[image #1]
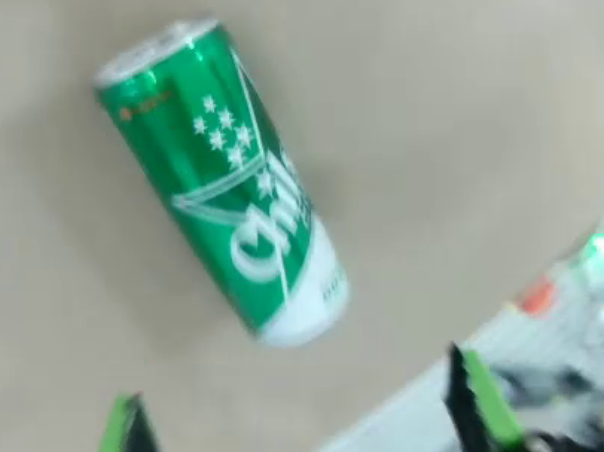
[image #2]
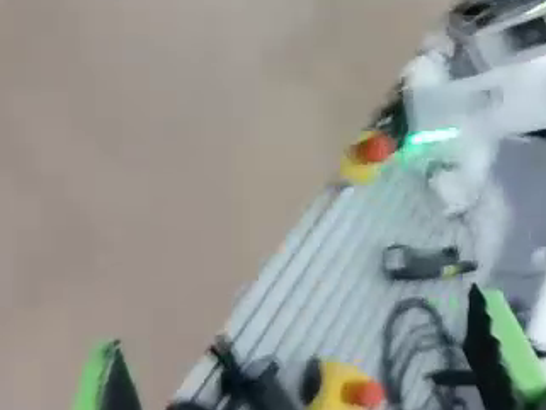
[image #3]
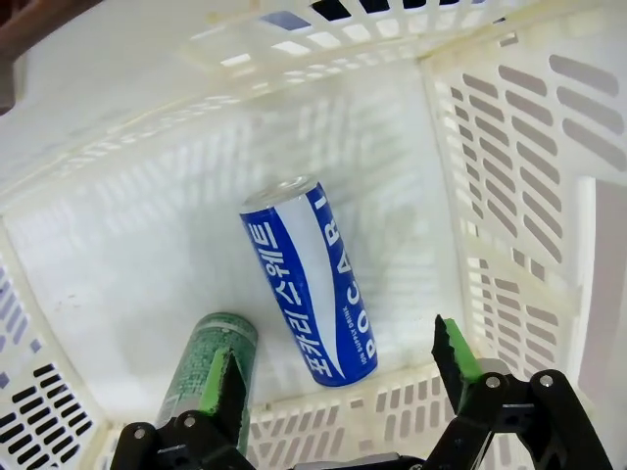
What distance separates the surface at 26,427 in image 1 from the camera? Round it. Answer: The distance from the camera to the surface at 26,427 in image 1 comes out to 24cm.
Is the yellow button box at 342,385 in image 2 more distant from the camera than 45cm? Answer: yes
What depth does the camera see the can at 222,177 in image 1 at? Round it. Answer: The scene depth at the can at 222,177 in image 1 is 18cm.
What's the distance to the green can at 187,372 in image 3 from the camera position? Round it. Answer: Judging by eye, the green can at 187,372 in image 3 is 20cm from the camera.
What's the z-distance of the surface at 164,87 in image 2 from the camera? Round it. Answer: The range from the camera to the surface at 164,87 in image 2 is 55cm.
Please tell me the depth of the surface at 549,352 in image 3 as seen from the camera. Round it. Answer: The image puts the surface at 549,352 in image 3 at a depth of 15cm.
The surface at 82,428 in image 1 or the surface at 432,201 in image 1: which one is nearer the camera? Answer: Between the surface at 82,428 in image 1 and the surface at 432,201 in image 1, the one closer to the camera is the surface at 82,428 in image 1.
